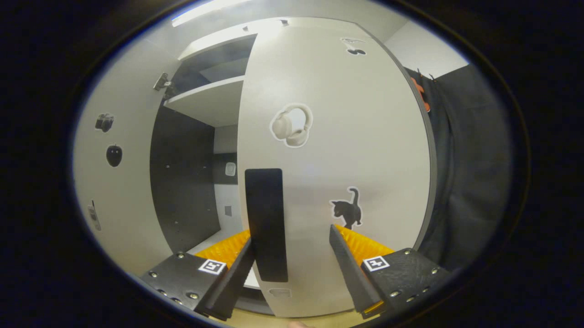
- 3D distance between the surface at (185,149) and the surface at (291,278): 387 millimeters
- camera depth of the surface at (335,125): 145 millimeters
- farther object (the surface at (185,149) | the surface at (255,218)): The surface at (185,149)
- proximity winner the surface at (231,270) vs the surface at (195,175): The surface at (231,270)
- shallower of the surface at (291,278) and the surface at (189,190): The surface at (291,278)
